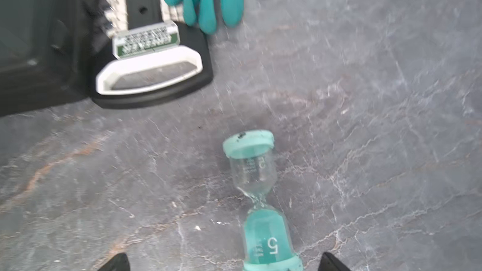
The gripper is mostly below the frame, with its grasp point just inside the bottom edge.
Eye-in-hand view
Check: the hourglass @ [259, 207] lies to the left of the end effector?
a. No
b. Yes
a.
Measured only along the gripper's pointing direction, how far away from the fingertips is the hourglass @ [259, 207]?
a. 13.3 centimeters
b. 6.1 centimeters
b.
